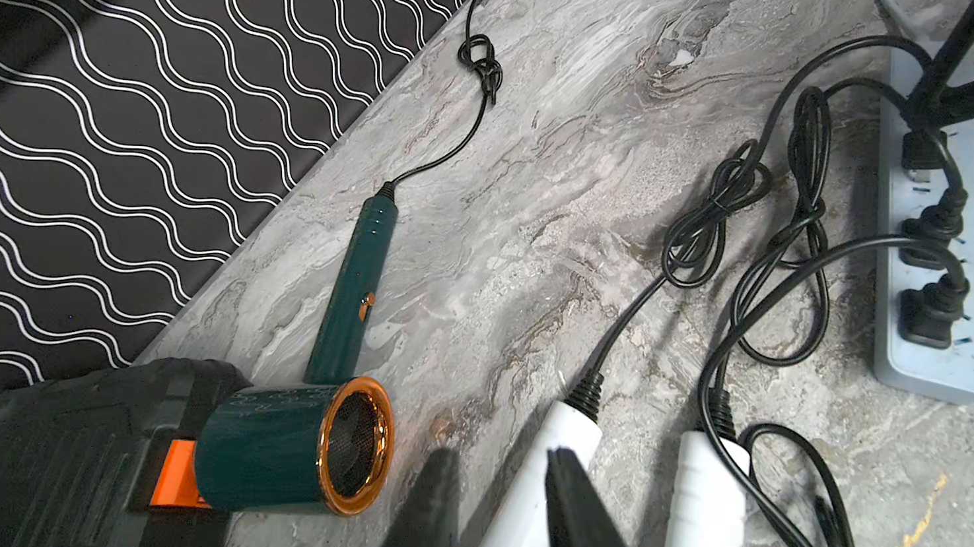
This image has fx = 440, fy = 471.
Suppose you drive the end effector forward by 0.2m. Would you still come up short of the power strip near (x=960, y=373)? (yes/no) no
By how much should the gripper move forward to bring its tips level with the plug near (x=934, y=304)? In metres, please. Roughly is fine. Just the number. 0.11
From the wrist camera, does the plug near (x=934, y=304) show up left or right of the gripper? right
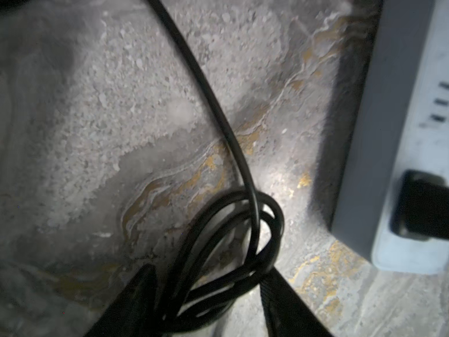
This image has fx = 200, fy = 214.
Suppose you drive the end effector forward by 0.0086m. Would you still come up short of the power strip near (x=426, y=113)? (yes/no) yes
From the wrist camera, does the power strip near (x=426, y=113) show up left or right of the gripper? right
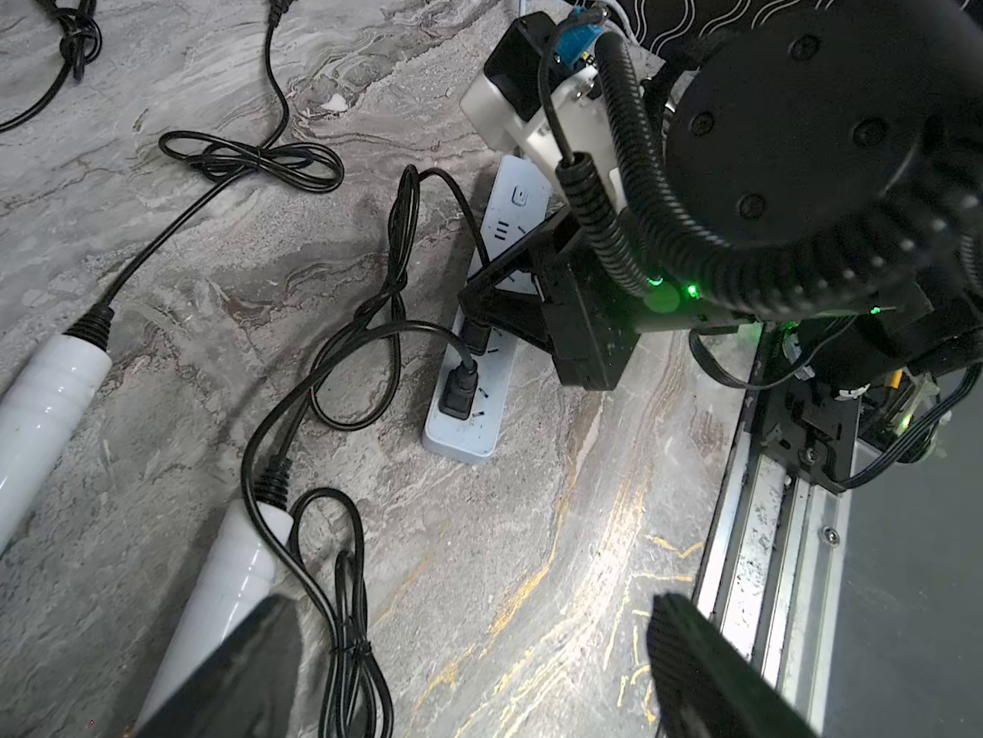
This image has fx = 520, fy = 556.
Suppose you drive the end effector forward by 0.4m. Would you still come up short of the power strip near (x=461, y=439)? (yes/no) no
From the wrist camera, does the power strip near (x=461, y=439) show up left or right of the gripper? left
